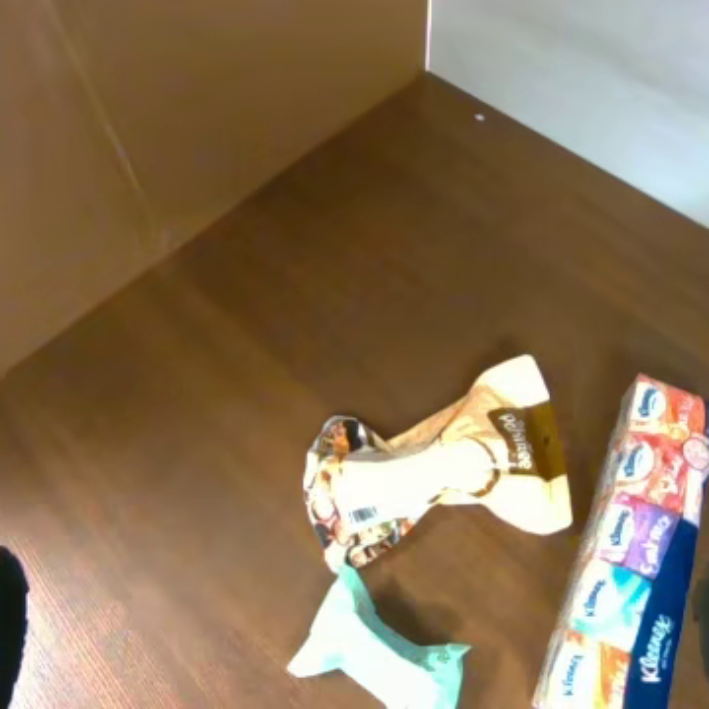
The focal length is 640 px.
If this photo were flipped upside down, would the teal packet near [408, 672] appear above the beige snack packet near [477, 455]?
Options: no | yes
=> yes
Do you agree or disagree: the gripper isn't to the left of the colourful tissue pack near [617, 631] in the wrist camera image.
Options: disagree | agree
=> disagree
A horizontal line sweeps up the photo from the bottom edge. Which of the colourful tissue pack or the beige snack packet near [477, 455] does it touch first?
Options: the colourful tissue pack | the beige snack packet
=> the colourful tissue pack
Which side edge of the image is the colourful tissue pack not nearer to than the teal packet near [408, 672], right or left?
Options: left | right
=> left
